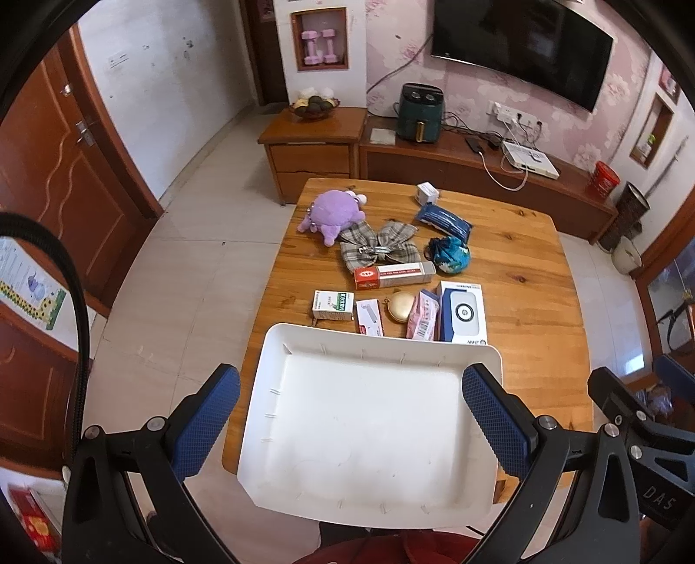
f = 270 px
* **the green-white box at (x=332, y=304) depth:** 40.6cm.
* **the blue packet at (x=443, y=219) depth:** 49.7cm.
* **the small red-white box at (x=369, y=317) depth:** 41.1cm.
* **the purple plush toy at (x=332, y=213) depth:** 48.3cm.
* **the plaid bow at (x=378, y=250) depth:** 46.8cm.
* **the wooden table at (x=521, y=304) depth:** 41.8cm.
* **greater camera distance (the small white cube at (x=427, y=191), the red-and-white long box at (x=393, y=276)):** The small white cube.
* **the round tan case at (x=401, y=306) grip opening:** 4.3cm.
